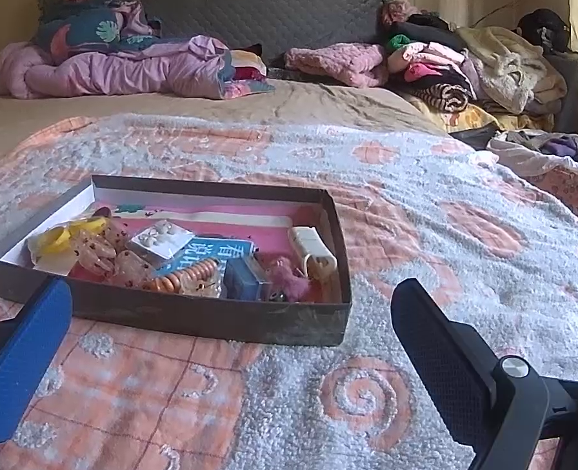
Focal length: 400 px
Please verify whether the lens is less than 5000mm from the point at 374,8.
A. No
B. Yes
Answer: B
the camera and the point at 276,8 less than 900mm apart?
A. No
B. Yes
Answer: A
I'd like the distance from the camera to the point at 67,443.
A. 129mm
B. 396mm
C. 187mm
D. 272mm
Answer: C
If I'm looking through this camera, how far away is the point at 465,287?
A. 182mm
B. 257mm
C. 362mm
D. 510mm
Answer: C
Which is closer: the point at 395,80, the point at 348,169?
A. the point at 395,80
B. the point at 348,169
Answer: B
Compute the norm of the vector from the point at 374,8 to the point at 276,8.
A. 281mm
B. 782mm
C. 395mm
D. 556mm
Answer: D
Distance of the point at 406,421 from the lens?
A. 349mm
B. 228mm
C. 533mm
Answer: B
